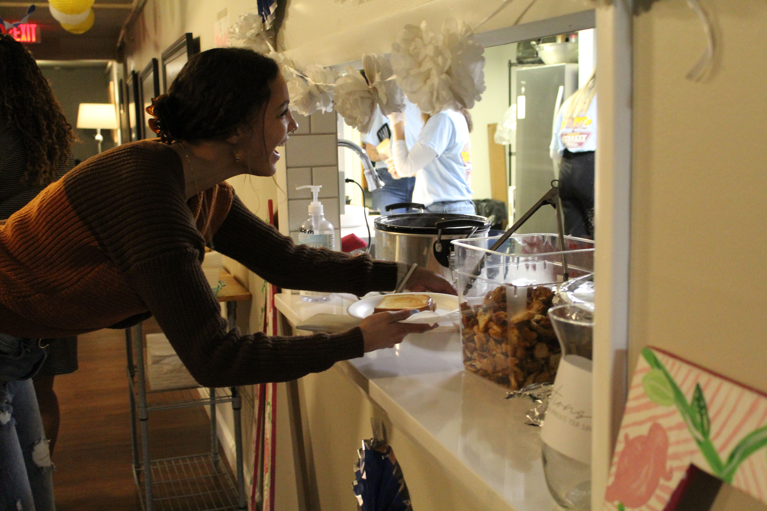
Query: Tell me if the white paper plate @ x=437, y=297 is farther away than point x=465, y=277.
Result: yes
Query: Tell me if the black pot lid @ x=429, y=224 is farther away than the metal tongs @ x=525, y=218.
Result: yes
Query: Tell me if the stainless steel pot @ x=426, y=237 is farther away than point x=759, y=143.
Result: yes
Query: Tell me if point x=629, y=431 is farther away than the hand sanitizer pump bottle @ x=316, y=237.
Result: no
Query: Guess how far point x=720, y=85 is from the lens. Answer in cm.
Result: ~112.0 centimetres
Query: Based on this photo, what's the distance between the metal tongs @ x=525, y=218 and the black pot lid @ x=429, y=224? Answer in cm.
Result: ~50.5 centimetres
